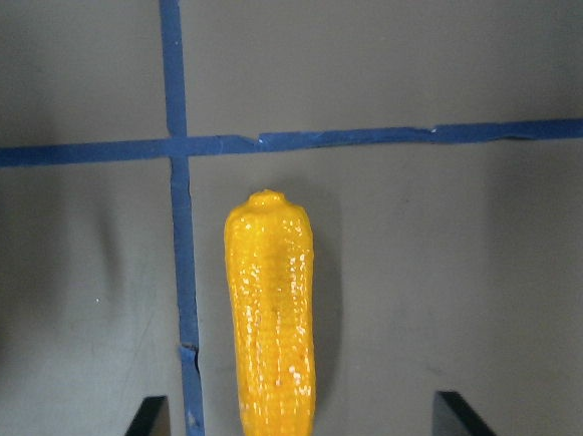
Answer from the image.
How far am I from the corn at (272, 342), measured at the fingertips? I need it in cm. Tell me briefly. About 5.0 cm straight-line.
